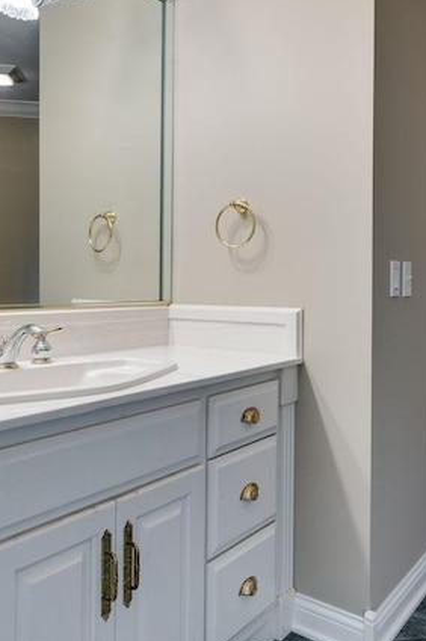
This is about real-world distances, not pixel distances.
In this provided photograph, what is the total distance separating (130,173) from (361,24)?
0.86 meters

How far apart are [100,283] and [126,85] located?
67 centimetres

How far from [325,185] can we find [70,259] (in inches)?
31.3

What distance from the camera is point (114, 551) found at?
1182 mm

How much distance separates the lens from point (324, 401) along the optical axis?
5.62ft

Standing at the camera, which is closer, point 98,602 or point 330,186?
point 98,602

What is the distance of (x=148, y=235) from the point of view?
200 cm

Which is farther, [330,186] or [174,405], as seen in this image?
[330,186]

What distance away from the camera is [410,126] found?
1785 millimetres

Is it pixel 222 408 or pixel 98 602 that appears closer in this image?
pixel 98 602

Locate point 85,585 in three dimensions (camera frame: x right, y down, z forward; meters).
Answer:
(-0.23, 0.49, 1.13)

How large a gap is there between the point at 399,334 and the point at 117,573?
1.06 m

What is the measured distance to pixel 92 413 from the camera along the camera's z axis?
44.0 inches

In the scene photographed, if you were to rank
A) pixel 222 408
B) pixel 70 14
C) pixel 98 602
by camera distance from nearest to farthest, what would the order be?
pixel 98 602 → pixel 222 408 → pixel 70 14

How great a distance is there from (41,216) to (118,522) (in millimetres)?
914

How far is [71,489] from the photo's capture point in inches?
43.1

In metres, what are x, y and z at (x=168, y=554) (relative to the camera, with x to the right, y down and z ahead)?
(-0.09, 0.51, 1.31)

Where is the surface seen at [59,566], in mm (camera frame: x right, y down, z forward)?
(-270, 433, 1082)

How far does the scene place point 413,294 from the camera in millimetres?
1865

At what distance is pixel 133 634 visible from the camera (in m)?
1.23

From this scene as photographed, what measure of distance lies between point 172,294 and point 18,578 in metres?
1.16

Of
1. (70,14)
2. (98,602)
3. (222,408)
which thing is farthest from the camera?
(70,14)

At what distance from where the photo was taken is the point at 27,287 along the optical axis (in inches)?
65.5
